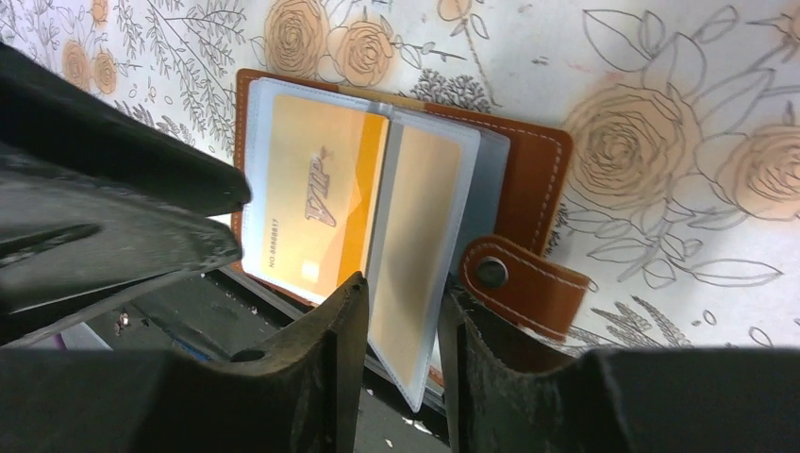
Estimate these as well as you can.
To slide the card holder at (531,290) to the nearest side edge of the photo, which way should it move, right or left?
A) right
B) left

A

If a hook dragged the card holder at (531,290) horizontally until it lined up with the picture's centre, would it move right or left?
A) left
B) right

A

